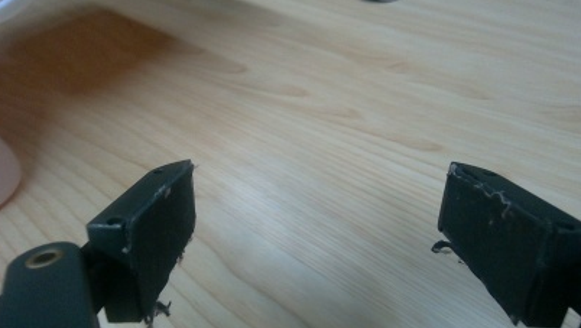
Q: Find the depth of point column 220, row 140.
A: 16.8 cm
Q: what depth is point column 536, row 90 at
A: 19.0 cm
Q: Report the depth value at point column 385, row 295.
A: 11.8 cm
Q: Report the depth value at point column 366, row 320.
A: 11.3 cm
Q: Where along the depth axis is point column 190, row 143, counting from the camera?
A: 16.7 cm
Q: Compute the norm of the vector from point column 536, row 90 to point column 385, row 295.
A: 16.3 cm
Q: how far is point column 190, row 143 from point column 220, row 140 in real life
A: 1.6 cm
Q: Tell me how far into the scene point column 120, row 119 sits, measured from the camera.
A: 18.0 cm
